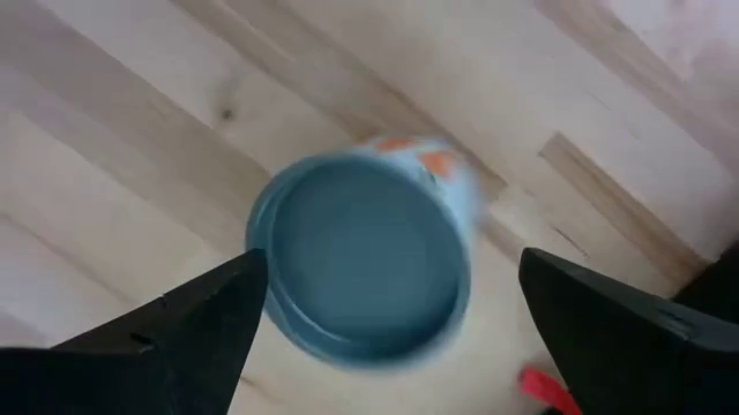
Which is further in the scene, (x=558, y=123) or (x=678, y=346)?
(x=558, y=123)

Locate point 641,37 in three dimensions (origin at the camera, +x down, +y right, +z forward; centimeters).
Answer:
(-6.4, 10.3, 14.1)

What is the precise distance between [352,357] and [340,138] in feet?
0.284

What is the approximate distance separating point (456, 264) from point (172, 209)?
0.428 feet

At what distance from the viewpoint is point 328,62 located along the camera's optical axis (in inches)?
5.90

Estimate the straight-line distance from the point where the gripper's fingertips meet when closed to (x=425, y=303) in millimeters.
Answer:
12

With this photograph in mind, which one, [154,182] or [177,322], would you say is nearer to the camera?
[177,322]

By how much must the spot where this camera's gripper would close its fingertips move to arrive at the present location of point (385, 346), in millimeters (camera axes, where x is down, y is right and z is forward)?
(24, -5, 5)

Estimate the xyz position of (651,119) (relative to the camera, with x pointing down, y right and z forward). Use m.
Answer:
(-0.035, 0.112, 0.148)

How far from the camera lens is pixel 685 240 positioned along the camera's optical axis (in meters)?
0.160

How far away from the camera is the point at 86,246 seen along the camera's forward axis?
17.8 cm

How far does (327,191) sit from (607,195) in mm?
123

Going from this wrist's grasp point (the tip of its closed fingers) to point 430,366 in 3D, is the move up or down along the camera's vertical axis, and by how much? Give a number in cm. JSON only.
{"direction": "down", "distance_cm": 5.9}

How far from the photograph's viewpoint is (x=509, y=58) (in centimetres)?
14.5

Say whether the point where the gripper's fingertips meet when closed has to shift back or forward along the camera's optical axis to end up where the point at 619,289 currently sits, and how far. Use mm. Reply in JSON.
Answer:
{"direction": "back", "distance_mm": 30}

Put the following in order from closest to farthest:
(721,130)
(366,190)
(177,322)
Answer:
1. (177,322)
2. (366,190)
3. (721,130)

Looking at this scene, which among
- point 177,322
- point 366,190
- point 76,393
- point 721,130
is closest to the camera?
point 76,393

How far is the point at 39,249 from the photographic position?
0.588 ft

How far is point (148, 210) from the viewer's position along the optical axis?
0.561ft

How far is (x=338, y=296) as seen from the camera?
4.49 inches

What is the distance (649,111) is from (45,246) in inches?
10.73

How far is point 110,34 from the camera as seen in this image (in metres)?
0.151

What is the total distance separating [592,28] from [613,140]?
4.4cm

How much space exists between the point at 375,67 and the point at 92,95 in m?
0.120

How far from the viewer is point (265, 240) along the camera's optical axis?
11.1cm

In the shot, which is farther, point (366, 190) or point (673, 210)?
point (673, 210)

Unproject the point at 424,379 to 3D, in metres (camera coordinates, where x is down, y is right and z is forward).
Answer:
(0.085, 0.028, 0.186)
